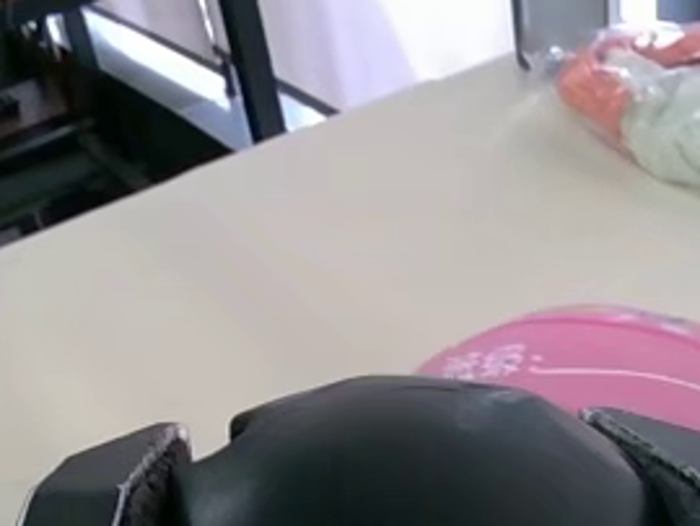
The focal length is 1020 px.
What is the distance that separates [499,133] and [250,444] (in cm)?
78.3

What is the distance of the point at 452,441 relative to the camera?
78 millimetres

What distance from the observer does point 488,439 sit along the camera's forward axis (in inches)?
3.09

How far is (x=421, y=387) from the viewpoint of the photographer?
0.283 feet

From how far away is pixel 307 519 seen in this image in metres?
0.073

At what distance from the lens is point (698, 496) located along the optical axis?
0.247 ft

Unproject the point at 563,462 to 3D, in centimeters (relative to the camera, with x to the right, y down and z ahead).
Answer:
(1.7, 1.6, 7.8)

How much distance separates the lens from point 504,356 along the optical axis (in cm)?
36.0

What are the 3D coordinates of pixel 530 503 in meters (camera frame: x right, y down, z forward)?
(0.013, 0.018, 0.073)

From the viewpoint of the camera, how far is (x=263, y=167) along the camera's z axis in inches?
34.55

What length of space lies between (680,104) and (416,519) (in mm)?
690

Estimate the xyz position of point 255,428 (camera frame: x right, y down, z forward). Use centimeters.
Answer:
(-0.8, 1.4, 8.4)

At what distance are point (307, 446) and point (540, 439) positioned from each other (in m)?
0.018

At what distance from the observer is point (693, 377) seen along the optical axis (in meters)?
0.332

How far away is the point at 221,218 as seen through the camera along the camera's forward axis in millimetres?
811
